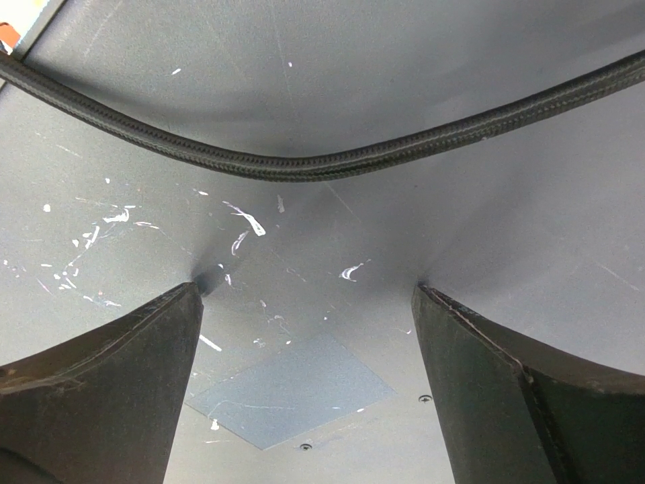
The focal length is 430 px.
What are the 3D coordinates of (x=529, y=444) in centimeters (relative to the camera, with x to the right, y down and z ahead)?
(3.6, 3.5, 7.5)

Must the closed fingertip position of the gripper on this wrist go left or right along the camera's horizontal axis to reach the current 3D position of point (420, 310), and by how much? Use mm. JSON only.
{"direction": "right", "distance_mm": 38}

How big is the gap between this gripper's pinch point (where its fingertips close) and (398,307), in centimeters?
3.3

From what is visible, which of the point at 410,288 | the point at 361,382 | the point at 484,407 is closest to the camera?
the point at 484,407

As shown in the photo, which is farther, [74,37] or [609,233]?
[609,233]

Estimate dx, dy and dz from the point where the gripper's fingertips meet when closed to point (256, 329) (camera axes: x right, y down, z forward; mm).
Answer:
(-21, 17, 18)

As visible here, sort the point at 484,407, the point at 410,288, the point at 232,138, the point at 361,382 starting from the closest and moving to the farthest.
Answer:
the point at 484,407 < the point at 232,138 < the point at 410,288 < the point at 361,382

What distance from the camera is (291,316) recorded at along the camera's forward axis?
162 mm

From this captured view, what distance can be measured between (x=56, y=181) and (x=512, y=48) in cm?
13.2

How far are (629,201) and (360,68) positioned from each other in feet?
0.293

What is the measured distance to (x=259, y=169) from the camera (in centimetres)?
12.4

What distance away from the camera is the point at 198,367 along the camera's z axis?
182mm

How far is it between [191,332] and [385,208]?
0.235ft

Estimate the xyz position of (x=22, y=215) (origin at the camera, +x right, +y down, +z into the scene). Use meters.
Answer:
(-0.097, -0.009, 0.137)

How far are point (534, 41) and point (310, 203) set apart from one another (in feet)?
0.233

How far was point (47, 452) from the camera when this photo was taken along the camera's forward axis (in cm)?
6.4

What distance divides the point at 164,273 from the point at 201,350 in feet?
0.139

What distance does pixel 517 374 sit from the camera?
79 mm

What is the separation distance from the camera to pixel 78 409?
7.2cm

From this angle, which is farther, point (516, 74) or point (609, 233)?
point (609, 233)

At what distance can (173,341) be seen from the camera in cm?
11.9

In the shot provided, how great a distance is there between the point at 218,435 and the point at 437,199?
16.3 centimetres

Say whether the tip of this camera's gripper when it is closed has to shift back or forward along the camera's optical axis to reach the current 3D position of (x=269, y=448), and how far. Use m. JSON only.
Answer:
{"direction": "forward", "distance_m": 0.071}

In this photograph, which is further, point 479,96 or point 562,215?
point 562,215

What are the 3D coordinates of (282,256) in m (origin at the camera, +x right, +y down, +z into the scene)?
(-0.013, 0.005, 0.145)

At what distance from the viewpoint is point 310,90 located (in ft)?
0.366

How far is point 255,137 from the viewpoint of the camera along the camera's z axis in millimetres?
120
